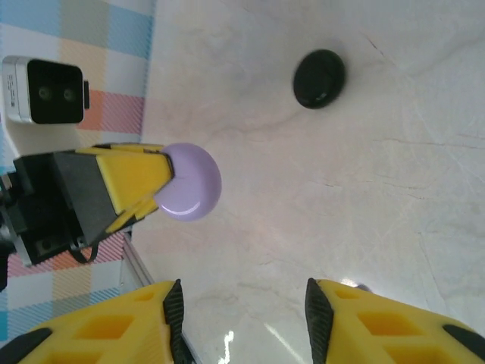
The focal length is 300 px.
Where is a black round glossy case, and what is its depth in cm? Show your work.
Pixel: (318, 78)
Edges: (302, 104), (335, 54)
Size in the image = sqrt((335 - 302)^2 + (104 - 54)^2) = 60 px
True size ≈ 4.7 cm
Distance from the camera = focal length * true size / size in the image = 300 * 4.7 / 60 = 23.5 cm
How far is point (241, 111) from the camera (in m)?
0.36
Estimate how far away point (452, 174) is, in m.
0.18
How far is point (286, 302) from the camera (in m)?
0.30
